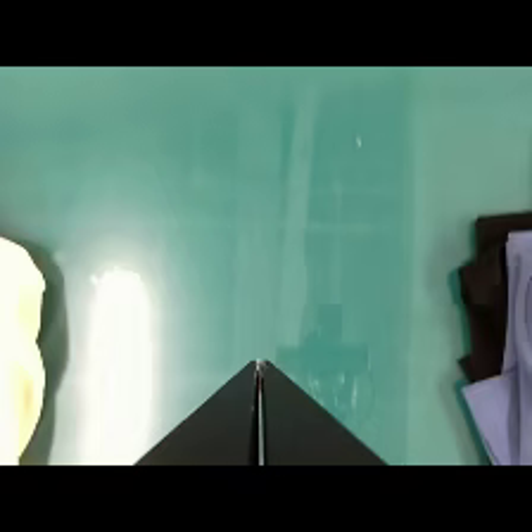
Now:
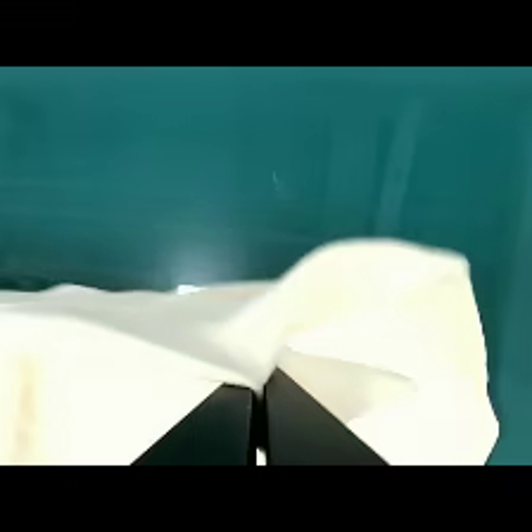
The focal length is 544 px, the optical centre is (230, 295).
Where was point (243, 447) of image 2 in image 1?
on the gripper
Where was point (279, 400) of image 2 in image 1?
on the gripper
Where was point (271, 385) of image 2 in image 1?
on the gripper
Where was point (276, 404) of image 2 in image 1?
on the gripper
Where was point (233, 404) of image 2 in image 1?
on the gripper
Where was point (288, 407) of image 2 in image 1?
on the gripper
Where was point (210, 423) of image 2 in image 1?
on the gripper
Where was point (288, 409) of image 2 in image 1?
on the gripper
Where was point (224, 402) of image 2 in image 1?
on the gripper
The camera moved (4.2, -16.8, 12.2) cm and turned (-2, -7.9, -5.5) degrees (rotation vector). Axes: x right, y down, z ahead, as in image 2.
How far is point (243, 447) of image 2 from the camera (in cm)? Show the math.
Match in image 1: it moves with the camera, so can't triangulate
Depth ≈ 11.2 cm
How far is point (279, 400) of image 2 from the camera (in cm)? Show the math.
Match in image 1: it moves with the camera, so can't triangulate
Depth ≈ 13.6 cm
